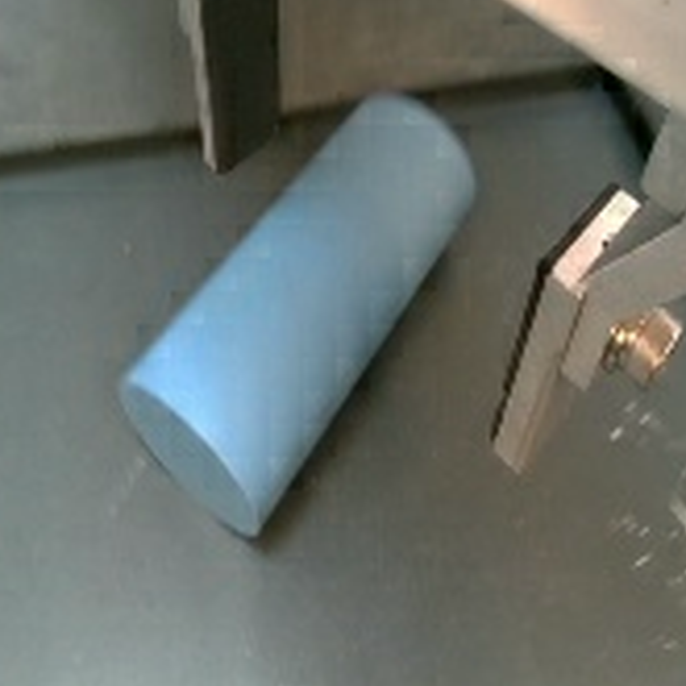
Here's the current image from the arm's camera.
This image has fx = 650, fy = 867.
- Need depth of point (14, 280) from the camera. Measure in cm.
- ~18.9 cm
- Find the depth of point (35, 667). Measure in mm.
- ~137 mm
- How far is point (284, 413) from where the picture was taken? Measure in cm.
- ~14.4 cm
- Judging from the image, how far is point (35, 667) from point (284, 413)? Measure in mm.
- ~69 mm
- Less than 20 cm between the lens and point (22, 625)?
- yes
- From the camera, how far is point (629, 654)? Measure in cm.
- ~14.5 cm
